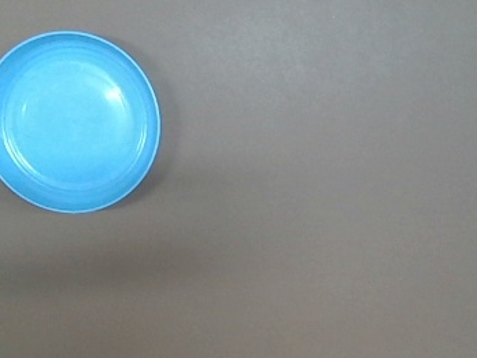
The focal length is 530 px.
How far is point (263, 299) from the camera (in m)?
0.643
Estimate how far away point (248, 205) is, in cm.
62.3
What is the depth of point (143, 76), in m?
0.574
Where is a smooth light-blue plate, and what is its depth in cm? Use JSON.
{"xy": [69, 106], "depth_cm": 58.9}
